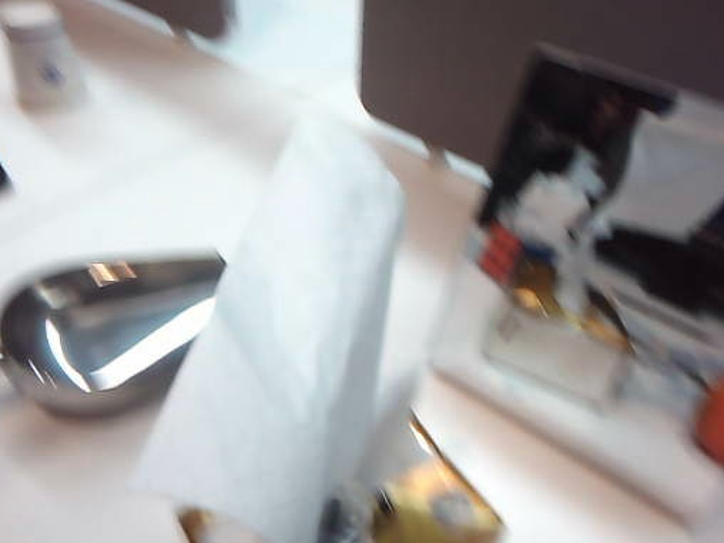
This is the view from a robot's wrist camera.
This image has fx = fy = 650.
What's the depth of pixel (639, 462) in this frame? 386 millimetres
How far apart are pixel (623, 508) and pixel (428, 211) in real space, point to point? 300 millimetres
Does pixel (428, 211) or pixel (556, 237) sit farther from the camera? Pixel (428, 211)
